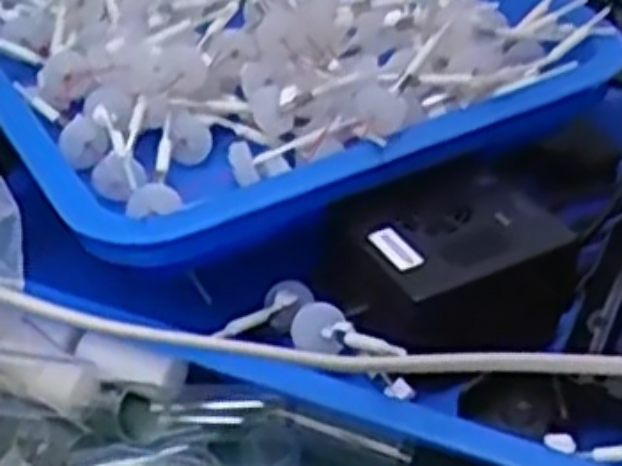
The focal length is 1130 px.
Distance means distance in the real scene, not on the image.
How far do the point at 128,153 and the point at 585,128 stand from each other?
0.731 ft

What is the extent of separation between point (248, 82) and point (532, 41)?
127mm

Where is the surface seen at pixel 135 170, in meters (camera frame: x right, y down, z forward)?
(-0.070, -0.025, 0.451)

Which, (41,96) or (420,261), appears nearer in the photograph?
(420,261)

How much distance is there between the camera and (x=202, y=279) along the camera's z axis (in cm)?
49.2

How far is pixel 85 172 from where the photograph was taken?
46.8cm

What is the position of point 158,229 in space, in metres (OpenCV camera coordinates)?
(-0.055, -0.001, 0.410)

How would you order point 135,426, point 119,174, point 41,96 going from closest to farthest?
point 135,426
point 119,174
point 41,96

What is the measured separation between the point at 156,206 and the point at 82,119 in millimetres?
68

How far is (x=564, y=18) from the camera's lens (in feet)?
1.668

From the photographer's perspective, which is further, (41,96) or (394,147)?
(41,96)

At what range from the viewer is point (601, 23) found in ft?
1.622

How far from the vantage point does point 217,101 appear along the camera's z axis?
0.488 meters

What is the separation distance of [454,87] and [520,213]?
0.192 feet

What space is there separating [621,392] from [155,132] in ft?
0.713

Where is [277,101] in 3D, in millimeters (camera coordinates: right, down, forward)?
(-14, -53, 456)

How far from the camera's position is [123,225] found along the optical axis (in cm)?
41.1

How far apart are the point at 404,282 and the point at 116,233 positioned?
0.350ft

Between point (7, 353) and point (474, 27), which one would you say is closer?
point (7, 353)

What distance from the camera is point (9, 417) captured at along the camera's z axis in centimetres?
40.8

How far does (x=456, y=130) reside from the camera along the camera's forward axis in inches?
18.07

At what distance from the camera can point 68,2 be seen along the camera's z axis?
1.693ft

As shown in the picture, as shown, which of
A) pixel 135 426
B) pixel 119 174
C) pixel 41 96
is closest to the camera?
pixel 135 426
